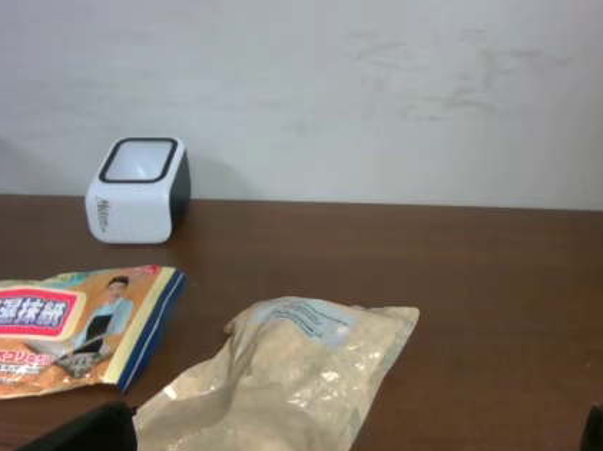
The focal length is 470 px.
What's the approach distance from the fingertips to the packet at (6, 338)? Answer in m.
0.199 meters
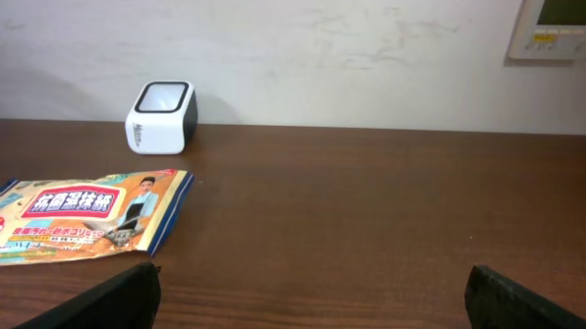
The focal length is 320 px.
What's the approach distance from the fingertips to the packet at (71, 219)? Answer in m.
0.199 meters
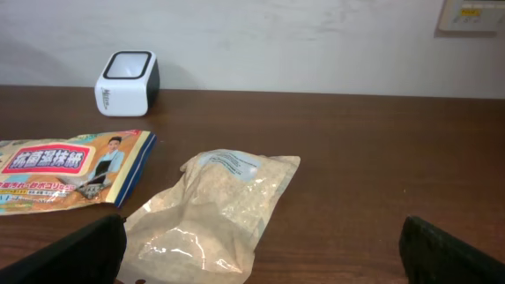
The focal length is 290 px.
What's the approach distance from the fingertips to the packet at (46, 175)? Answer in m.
0.199 meters
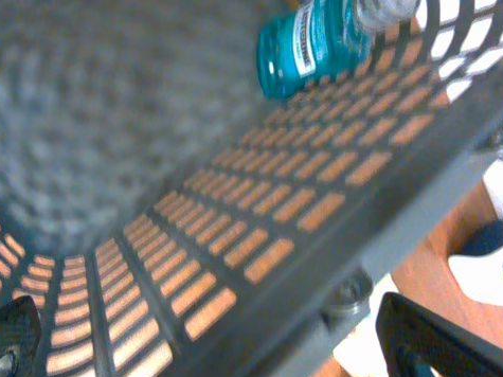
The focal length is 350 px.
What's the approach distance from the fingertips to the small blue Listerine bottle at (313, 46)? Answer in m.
0.237 meters
